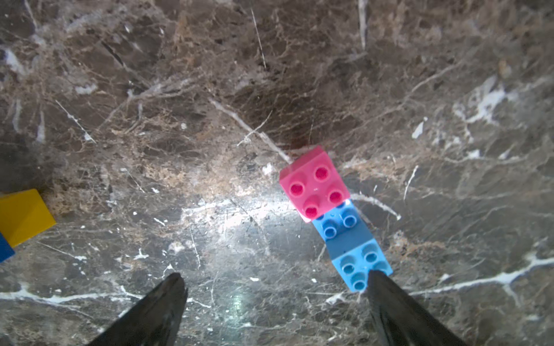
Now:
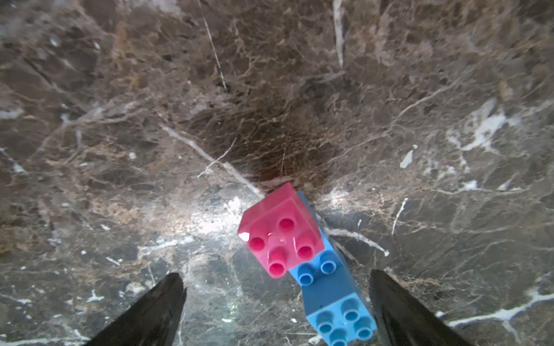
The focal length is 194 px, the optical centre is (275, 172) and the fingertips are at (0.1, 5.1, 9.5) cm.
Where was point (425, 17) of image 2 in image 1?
[435, 5]
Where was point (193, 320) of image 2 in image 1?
[225, 279]
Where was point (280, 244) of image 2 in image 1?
[313, 193]
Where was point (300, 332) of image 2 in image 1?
[319, 292]
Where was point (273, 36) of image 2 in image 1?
[307, 23]
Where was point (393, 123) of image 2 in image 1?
[406, 98]
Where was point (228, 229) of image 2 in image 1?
[261, 193]
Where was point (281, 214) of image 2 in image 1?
[317, 165]
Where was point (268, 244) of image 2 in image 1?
[305, 191]
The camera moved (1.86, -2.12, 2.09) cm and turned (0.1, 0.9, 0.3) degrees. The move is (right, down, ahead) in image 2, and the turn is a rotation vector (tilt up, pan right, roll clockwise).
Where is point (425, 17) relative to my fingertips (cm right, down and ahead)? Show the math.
Same point in image 1: (435, 5)
Lens distortion: small, but non-square pixels can throw off triangulation
Estimated depth ≈ 9.8 cm
Right of the camera ≈ 7.6 cm
Down from the camera ≈ -7.3 cm
From the fingertips = (right, down, depth) - fingertips = (7.6, -7.3, 9.8) - (0.1, 5.1, 9.5) = (7.5, -12.4, 0.3) cm
Would closing now pinch that exact spot? no
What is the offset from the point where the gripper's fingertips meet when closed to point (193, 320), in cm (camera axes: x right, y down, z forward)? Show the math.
Same point in image 1: (225, 279)
Lens distortion: small
Corrected for the turn = (225, 279) rotated by (-0.1, -0.9, -0.3) degrees = (222, 280)
Shift in y = 280 - 320 = -40 px
Pixels from centre = 280 - 172 = 108 px
Depth = (focal length · move down - pixels from centre · move ahead) / shift = (194 · (-2.12) - 108 · 2.09) / (-40) = (-411.28 - 225.72) / (-40) = -637 / (-40) = 15.9 cm
Right of the camera ≈ -6.8 cm
Down from the camera ≈ 11.4 cm
From the fingertips = (right, down, depth) - fingertips = (-6.8, 11.4, 15.9) - (0.1, 5.1, 9.5) = (-6.9, 6.3, 6.4) cm
Would closing now pinch that exact spot? no
